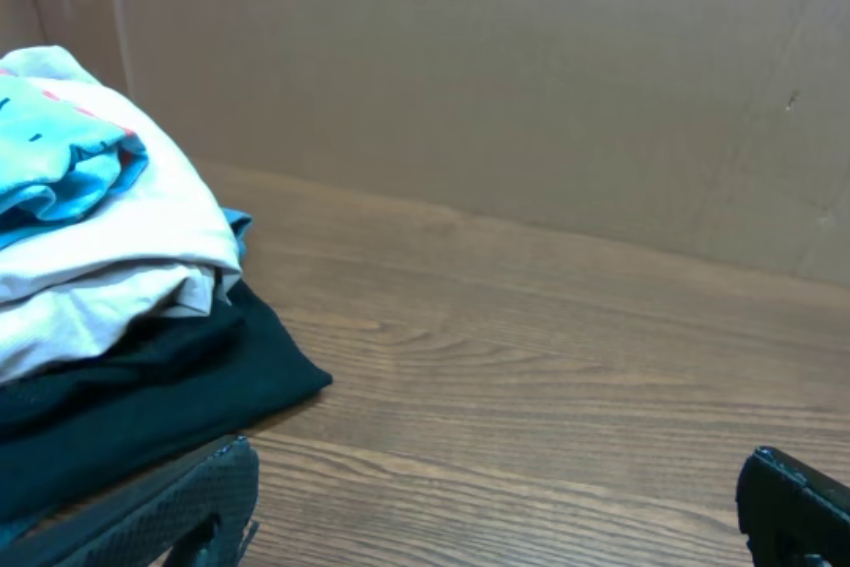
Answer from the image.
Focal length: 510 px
Is the cream-white garment at <107, 270> positioned left of the gripper?
Answer:
yes
In what sideways direction, relative to this photo, does the flat black garment at <153, 378> have to be moved to line up with the gripper?
Answer:
right
With respect to the image's vertical axis, is the flat black garment at <153, 378> displaced down or up from the cream-white garment at <107, 270>?
Answer:
down
